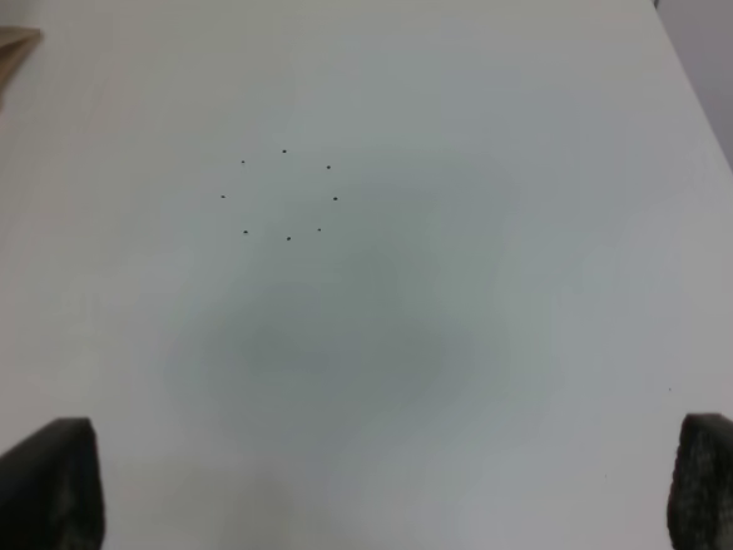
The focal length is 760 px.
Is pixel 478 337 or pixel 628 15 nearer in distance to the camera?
pixel 478 337

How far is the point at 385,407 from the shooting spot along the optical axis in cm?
41.8

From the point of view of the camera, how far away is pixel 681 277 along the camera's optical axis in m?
0.485

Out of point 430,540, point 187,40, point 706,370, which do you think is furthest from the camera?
point 187,40

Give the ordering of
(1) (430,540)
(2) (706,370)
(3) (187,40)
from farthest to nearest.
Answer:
(3) (187,40), (2) (706,370), (1) (430,540)

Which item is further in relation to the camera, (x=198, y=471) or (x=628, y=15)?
(x=628, y=15)

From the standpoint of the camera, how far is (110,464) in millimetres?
392

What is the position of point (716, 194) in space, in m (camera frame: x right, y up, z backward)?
(0.242, 0.056, -0.535)

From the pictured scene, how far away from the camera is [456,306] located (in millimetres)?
464

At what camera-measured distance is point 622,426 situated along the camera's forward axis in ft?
1.362

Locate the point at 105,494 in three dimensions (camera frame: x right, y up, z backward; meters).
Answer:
(-0.129, -0.109, -0.382)

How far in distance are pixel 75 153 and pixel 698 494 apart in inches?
20.15

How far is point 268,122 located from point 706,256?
0.317 metres

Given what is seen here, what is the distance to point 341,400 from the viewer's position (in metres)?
0.420

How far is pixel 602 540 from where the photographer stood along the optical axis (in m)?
0.375

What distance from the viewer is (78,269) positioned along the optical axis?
473mm

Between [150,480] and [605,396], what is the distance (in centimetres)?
24.7

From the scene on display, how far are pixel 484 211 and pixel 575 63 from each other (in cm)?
19.5

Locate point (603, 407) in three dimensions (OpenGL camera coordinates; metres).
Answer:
(0.130, -0.073, -0.422)

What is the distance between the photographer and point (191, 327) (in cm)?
44.8

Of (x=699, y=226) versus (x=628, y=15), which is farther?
(x=628, y=15)

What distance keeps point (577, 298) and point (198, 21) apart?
39.7cm

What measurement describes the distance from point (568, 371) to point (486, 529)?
0.108 metres
